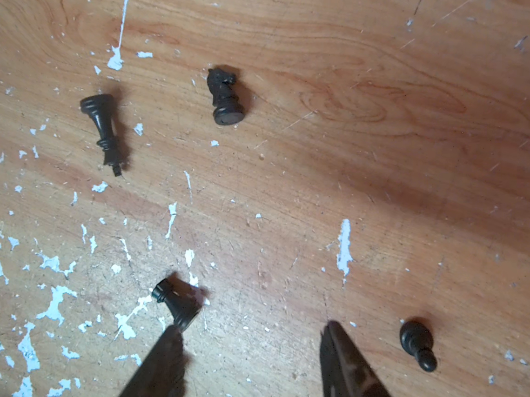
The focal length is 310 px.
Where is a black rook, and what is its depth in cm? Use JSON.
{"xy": [176, 305], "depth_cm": 18.2}
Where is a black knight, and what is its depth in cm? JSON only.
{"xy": [225, 95], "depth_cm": 17.3}
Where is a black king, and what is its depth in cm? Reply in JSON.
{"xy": [104, 128], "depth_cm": 19.0}
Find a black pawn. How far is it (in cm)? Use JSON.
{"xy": [416, 344], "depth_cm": 15.4}
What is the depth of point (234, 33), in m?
0.183
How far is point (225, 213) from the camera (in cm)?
18.6
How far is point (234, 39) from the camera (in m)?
0.183
